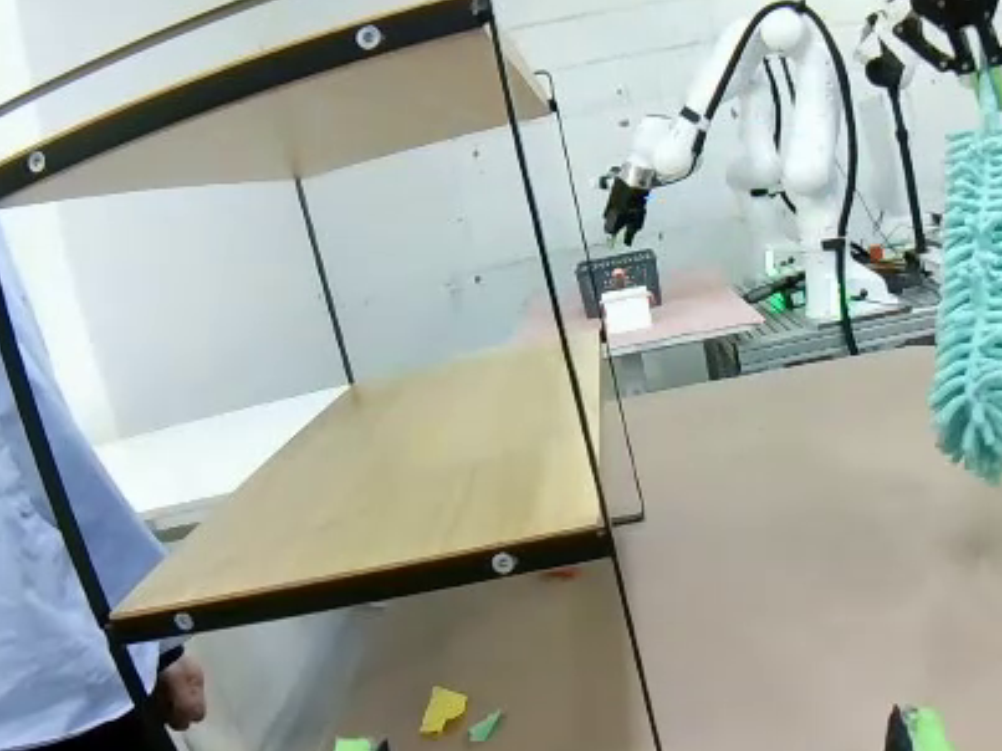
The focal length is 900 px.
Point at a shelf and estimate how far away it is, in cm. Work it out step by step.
Position in the image: (394, 478)
Edge pixels: (194, 529), (583, 433)
Span in the image = √((583 - 194)² + (529 - 433)²) = 401 px
Actual span ≈ 19.0 cm
Distance from the camera = focal length × actual span / span in the image = 900 × 19.0 / 401 = 42.6 cm
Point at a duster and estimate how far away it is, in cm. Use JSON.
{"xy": [988, 292], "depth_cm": 53.2}
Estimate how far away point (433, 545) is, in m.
0.320
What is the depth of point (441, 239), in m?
3.453
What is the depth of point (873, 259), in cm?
222.3
